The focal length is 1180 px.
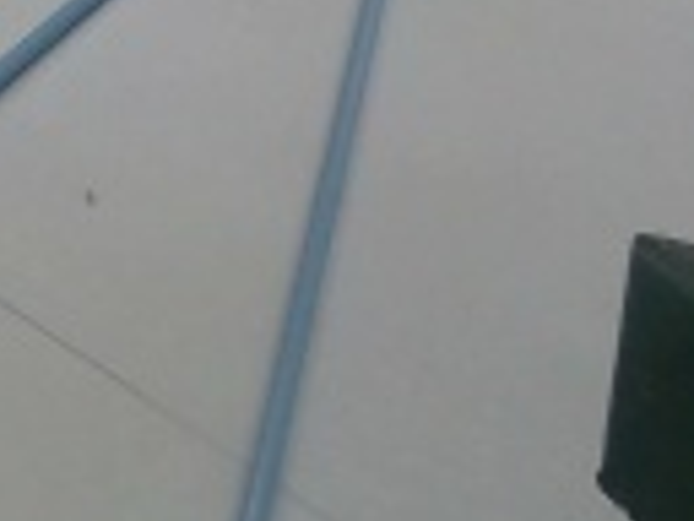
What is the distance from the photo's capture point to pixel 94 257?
8.64 inches

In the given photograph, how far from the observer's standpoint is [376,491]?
193 mm

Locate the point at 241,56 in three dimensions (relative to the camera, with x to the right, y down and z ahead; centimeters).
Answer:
(-2.3, -4.3, 25.1)

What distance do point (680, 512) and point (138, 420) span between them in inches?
4.76

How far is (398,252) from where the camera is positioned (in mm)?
222

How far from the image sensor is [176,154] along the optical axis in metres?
0.235

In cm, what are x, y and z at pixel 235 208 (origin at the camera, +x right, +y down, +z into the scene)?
(-2.2, -1.0, 22.7)

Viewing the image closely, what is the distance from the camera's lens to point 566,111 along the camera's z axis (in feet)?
0.799

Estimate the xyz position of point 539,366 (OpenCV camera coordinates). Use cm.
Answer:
(3.2, 1.8, 20.8)

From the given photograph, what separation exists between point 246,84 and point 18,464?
0.095m

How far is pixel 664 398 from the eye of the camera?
0.097 m

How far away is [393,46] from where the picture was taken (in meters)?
0.254

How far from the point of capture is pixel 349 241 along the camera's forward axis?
223mm

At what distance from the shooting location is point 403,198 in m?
0.229

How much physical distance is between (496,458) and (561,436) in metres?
0.012
